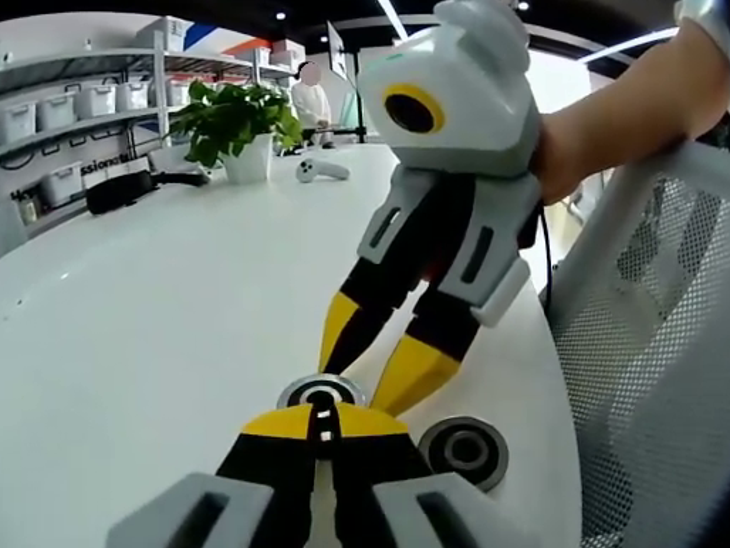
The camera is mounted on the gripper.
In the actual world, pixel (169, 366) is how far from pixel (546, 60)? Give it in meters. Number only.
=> 6.535
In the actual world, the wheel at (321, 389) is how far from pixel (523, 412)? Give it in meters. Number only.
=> 0.112
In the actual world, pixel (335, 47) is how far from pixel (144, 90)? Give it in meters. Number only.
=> 1.521
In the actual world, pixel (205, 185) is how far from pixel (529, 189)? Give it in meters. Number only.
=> 0.881
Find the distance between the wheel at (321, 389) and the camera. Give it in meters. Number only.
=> 0.132
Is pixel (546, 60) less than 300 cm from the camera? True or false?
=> False.
